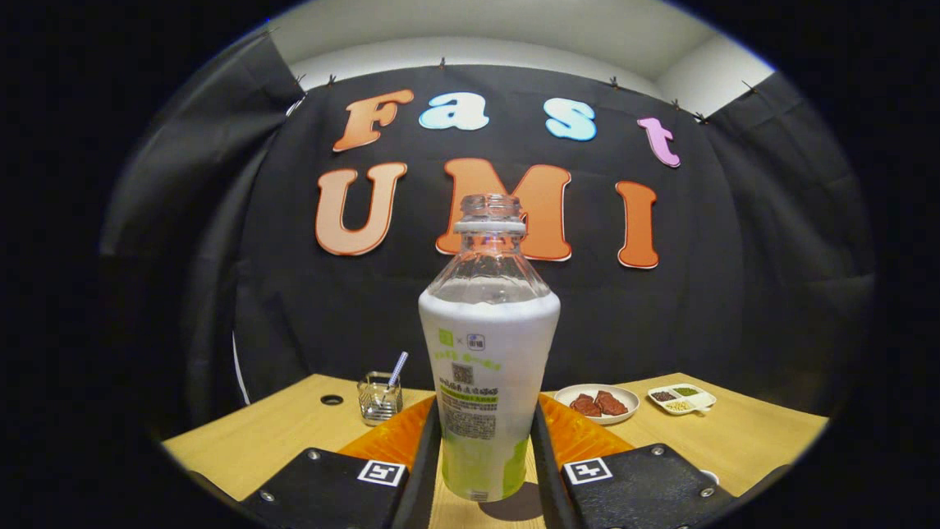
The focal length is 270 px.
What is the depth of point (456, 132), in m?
0.69
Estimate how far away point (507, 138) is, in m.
0.69
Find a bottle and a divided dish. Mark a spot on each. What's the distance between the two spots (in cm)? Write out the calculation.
Bottle: pixel (488, 374), depth ~ 9.6 cm
Divided dish: pixel (682, 398), depth ~ 46.2 cm
Offset across the image ~ 54.6 cm
Depth offset = 46.2 - 9.6 = 36.6 cm
Straight-line distance = sqrt(offset across the image**2 + depth offset**2) = sqrt(54.6**2 + 36.6**2) = 65.7 cm
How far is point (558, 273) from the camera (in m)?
0.67
